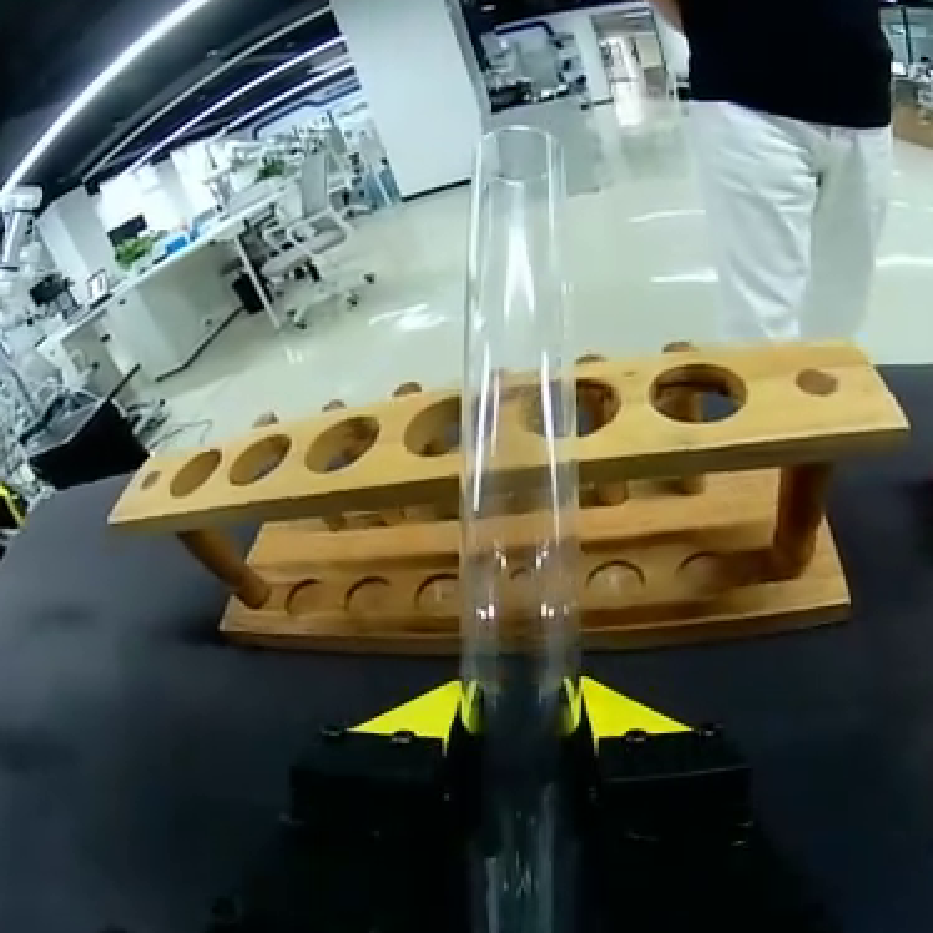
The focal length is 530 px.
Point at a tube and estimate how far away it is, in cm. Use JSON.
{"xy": [522, 480], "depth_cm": 9.2}
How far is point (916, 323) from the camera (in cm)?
149.2
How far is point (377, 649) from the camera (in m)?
0.181
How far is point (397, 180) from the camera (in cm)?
422.4
